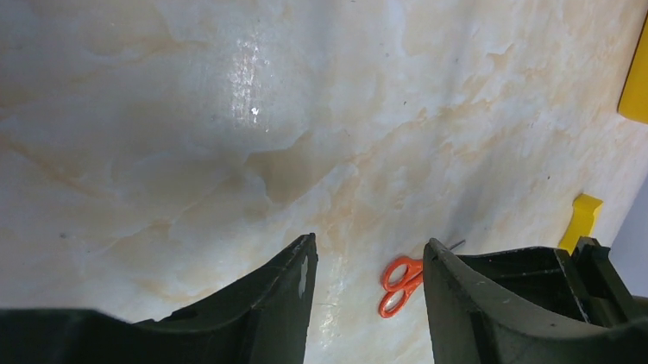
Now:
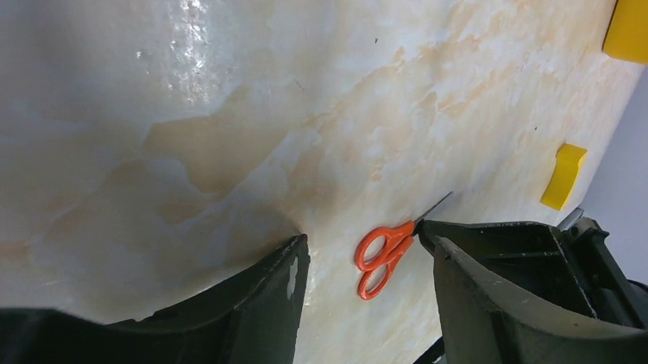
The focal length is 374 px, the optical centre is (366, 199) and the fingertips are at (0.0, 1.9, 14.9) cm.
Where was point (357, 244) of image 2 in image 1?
[384, 266]
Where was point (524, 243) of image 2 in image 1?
[531, 268]
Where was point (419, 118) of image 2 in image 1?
[437, 162]
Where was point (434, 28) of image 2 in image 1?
[451, 94]
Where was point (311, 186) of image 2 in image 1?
[347, 207]
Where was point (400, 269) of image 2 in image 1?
[416, 292]
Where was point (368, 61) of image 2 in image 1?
[398, 117]
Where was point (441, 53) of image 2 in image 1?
[456, 113]
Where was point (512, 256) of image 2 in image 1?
[513, 276]
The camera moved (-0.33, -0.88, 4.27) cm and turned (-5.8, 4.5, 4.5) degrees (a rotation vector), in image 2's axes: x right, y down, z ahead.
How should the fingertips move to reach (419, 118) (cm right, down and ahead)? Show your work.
Same point in image 1: (437, 162)
Lens distortion: small
Corrected for the turn = (437, 162) rotated by (5.8, -4.5, -4.5) degrees = (403, 120)
Parallax in x = 403 - 419 = -16 px
Pixels from centre = 403 - 366 = 37 px
Depth = (focal length * move right - pixels from centre * move ahead) / parallax = (374 * (-0.33) - 37 * 4.27) / (-16) = (-123.42 - 157.99) / (-16) = -281.41 / (-16) = 17.6 cm
Right of the camera = (x - centre x) * depth / focal length = (419 - 366) * 17.6 / 374 = 2.5 cm
Down from the camera = (y - centre y) * depth / focal length = (118 - 199) * 17.6 / 374 = -3.8 cm
Offset = (right, down, depth) - fingertips = (2.5, -3.8, 17.6) - (0.0, 1.9, 14.9) = (2.5, -5.7, 2.7) cm
Would closing now pinch that exact spot? no
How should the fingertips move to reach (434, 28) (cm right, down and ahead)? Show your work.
Same point in image 1: (451, 94)
Lens distortion: small
Corrected for the turn = (451, 94) rotated by (5.8, -4.5, -4.5) degrees = (413, 48)
Parallax in x = 413 - 434 = -21 px
Pixels from centre = 413 - 366 = 47 px
Depth = (focal length * move right - pixels from centre * move ahead) / parallax = (374 * (-0.33) - 47 * 4.27) / (-21) = (-123.42 - 200.69) / (-21) = -324.11 / (-21) = 15.4 cm
Right of the camera = (x - centre x) * depth / focal length = (434 - 366) * 15.4 / 374 = 2.8 cm
Down from the camera = (y - centre y) * depth / focal length = (28 - 199) * 15.4 / 374 = -7.0 cm
Offset = (right, down, depth) - fingertips = (2.8, -7.0, 15.4) - (0.0, 1.9, 14.9) = (2.8, -8.9, 0.5) cm
Would closing now pinch that exact spot? no
